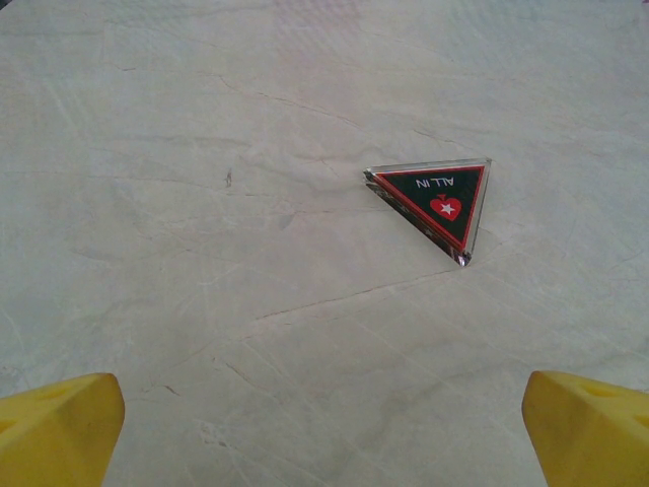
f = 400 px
> Need depth of the red triangle near (436, 203) from the camera. (Unit: cm)
Close to 19.2 cm.
> Of the spot at (364, 19) and the spot at (283, 109), which has the smaller depth?
The spot at (283, 109).
> Is the spot at (361, 388) in excess of 10 cm from the lens?
yes
> Please tell me the depth of the spot at (192, 192) as seen from the camera. (Unit: cm)
Close to 20.4 cm.
> how far the spot at (364, 19) from the red triangle near (436, 203)
(Unit: cm)
Close to 21.6 cm.
> What's the range from the camera to the spot at (576, 174), in cm?
It's 21.9 cm away.
> I want to know how far the spot at (55, 389) is from the camera. (Unit: cm)
Around 8.3 cm.
> I want to know how far the spot at (422, 70) is from the camera. (Unit: cm)
Looks like 28.1 cm.
